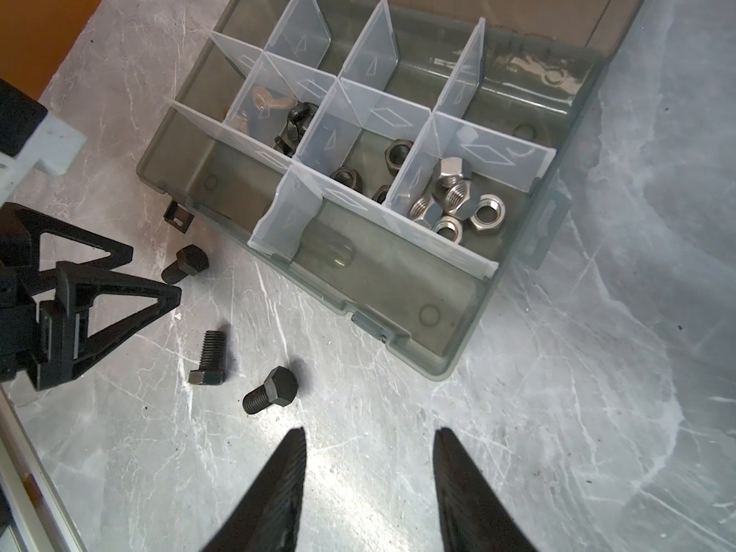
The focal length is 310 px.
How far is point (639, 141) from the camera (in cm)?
20.5
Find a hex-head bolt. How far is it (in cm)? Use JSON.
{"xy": [190, 263], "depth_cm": 27.1}
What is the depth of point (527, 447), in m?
0.193
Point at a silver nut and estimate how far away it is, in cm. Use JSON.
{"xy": [487, 221], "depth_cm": 21.8}
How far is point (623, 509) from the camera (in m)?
0.175
